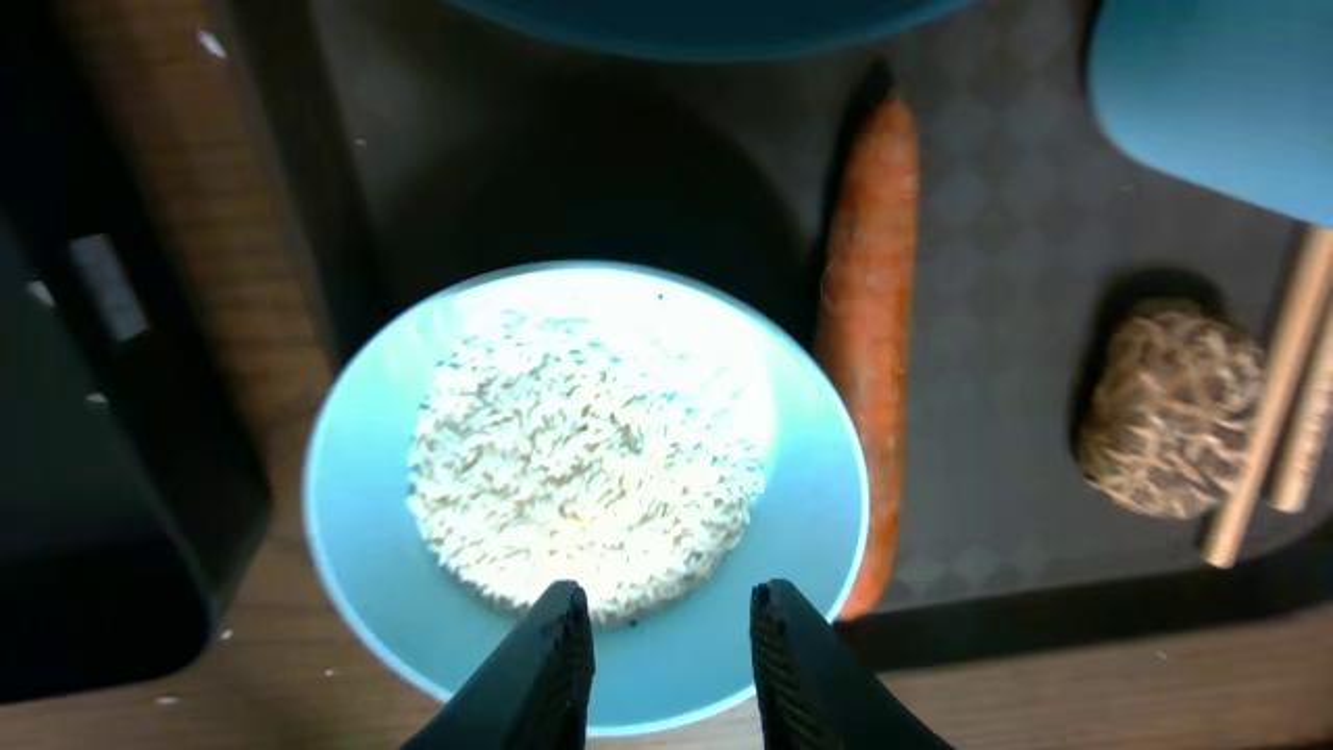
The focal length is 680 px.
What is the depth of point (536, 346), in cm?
17.1
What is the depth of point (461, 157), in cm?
16.0
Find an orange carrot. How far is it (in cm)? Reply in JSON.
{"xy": [871, 230], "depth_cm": 15.3}
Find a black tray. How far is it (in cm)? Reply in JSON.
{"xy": [484, 148], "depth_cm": 15.9}
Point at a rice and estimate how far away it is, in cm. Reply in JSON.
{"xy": [586, 459], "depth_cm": 17.3}
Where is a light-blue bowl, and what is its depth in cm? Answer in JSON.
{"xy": [673, 663], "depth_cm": 17.8}
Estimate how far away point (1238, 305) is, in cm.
18.0
